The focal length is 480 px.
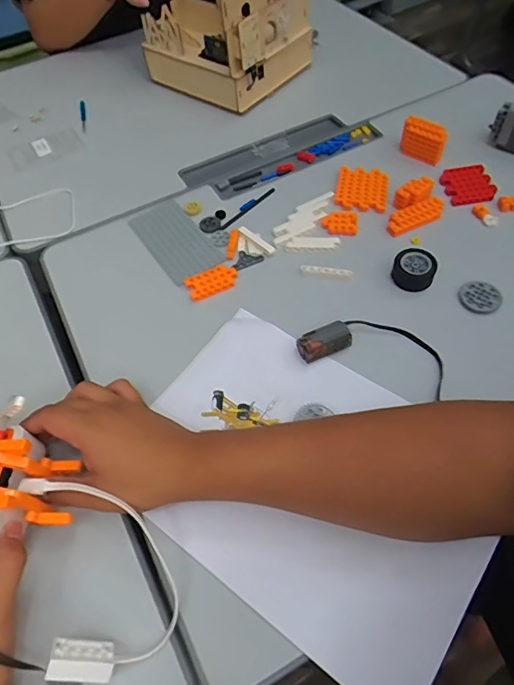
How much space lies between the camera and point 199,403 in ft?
1.44

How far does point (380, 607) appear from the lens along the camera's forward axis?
0.35 meters

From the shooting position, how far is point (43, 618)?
35.2 cm

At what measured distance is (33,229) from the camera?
1.919 ft

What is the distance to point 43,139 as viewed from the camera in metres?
0.70

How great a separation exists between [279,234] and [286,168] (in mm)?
122

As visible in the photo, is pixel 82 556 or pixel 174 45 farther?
pixel 174 45

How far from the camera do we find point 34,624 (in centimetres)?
34.9

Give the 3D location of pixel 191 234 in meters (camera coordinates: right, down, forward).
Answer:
(-0.077, -0.127, 0.560)

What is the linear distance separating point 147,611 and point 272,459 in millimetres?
148

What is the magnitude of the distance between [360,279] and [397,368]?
0.11 metres

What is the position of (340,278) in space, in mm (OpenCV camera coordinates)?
(89, -68, 507)

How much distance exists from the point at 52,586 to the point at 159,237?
0.37 m

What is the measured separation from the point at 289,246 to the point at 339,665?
15.33 inches

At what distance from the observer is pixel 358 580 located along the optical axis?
35.3 cm

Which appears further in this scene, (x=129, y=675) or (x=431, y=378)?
(x=431, y=378)

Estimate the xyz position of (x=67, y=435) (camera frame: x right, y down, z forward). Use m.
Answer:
(-0.144, 0.071, 0.363)

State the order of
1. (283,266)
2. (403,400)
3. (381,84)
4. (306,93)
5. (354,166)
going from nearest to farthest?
1. (403,400)
2. (283,266)
3. (354,166)
4. (306,93)
5. (381,84)

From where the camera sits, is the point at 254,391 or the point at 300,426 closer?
the point at 300,426

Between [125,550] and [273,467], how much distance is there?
0.14 meters

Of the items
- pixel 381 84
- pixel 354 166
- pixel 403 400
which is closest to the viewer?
pixel 403 400

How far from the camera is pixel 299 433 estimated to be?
0.35m

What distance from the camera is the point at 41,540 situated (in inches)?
14.86
